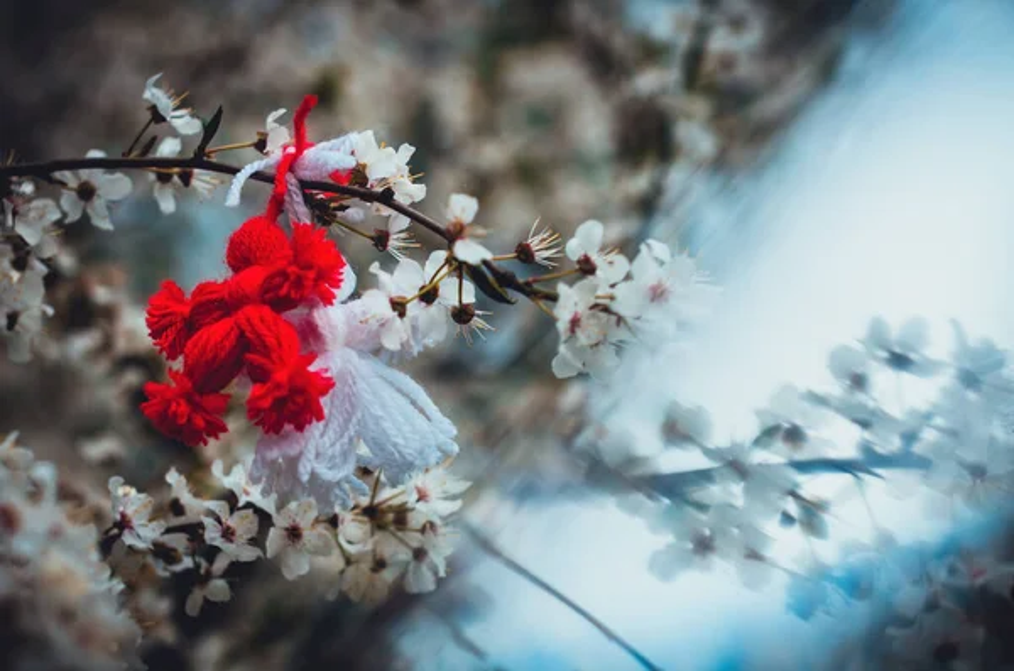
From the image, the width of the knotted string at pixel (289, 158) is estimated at 0.004 m.
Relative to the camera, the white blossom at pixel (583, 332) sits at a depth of 0.256 m.
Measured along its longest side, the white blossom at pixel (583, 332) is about 0.024 m.
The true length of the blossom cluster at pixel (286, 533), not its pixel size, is 0.113 m.
